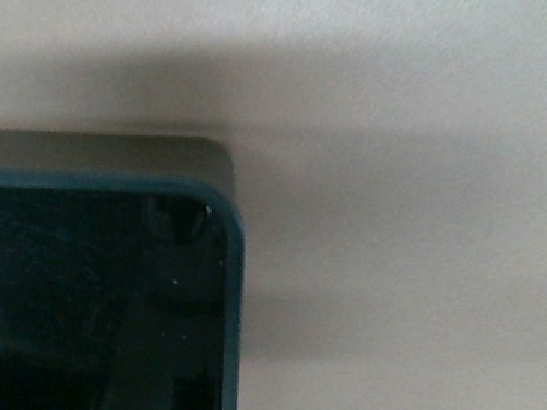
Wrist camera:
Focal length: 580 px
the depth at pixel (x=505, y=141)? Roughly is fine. 22 cm.
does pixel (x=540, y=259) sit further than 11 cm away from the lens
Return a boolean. True
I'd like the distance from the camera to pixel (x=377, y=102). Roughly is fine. 22 cm.
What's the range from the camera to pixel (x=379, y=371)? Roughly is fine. 24 cm.
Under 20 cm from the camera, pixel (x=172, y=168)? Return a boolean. True
